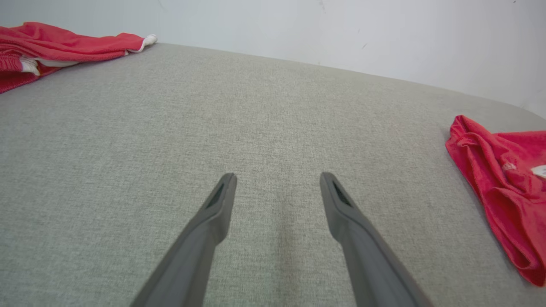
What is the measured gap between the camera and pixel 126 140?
176 millimetres

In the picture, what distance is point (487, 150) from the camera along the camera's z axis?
7.54 inches

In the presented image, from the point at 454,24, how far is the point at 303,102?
2.207 ft

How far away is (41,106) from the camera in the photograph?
0.643 feet

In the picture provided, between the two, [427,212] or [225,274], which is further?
[427,212]

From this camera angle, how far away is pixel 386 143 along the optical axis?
22.0cm

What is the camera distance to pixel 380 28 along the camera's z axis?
58.9 cm

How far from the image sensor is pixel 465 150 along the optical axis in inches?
8.16

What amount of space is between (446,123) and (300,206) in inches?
9.64

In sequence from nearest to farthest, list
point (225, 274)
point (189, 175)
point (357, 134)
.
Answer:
point (225, 274) → point (189, 175) → point (357, 134)

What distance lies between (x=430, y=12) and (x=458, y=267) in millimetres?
700

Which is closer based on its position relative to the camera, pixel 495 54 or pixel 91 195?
pixel 91 195

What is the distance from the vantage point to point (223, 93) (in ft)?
0.801

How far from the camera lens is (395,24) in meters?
0.582

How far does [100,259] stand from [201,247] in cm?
9.9

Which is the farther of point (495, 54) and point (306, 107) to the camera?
point (495, 54)

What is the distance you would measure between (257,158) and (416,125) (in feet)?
0.677

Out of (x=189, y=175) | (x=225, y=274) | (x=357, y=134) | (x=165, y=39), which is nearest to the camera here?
(x=225, y=274)

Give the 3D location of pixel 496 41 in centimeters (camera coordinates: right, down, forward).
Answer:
(71.6, -33.7, 61.9)

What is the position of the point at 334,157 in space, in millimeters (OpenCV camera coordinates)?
(58, 10, 193)

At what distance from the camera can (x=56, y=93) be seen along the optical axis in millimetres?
215

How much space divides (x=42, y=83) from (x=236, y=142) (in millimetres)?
249

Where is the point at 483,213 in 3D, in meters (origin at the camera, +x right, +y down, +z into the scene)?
(0.187, 0.059, 0.177)
